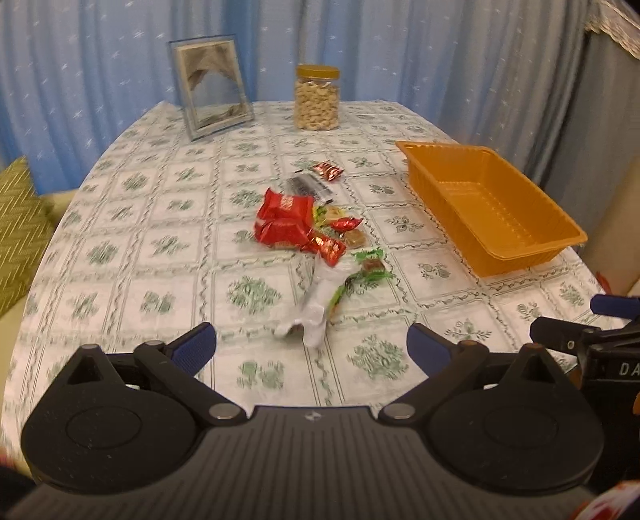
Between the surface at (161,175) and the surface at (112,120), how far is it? Just about 57.1 cm.
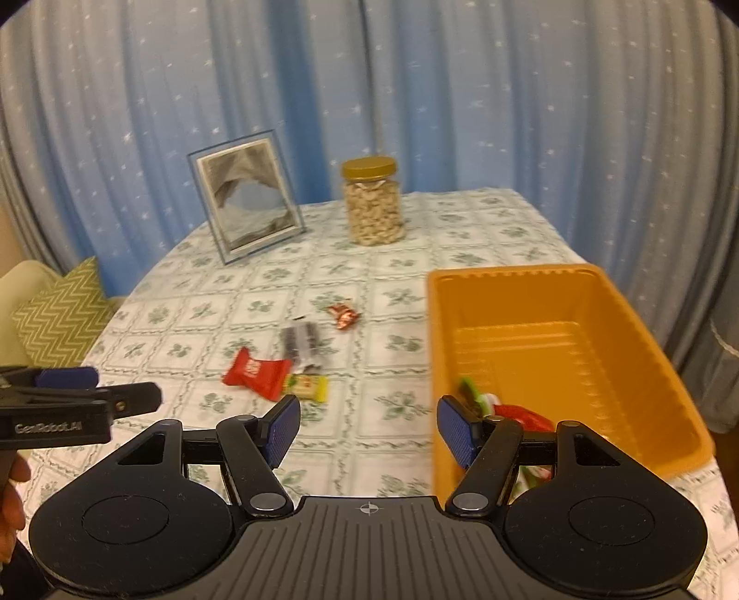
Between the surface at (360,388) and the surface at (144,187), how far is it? Just about 93.7 cm.
